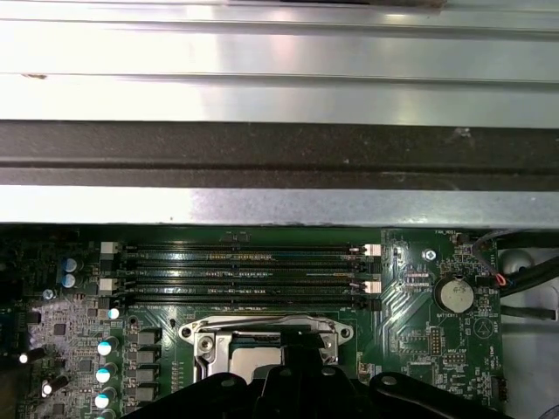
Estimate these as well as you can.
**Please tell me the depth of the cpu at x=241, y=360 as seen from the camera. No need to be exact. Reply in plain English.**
About 19 cm.

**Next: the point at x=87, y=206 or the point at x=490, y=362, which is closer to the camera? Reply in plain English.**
The point at x=87, y=206 is the nearer one.

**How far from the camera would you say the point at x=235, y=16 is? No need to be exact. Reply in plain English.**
I'd estimate 25 cm.

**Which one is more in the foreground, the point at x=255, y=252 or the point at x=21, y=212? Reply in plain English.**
the point at x=21, y=212

